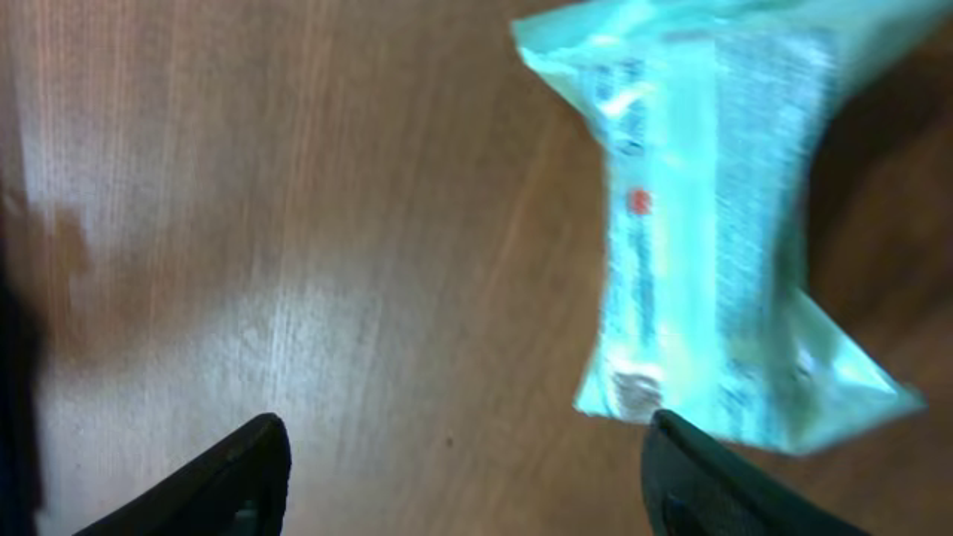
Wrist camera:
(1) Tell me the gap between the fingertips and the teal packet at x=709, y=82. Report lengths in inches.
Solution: approx 3 inches
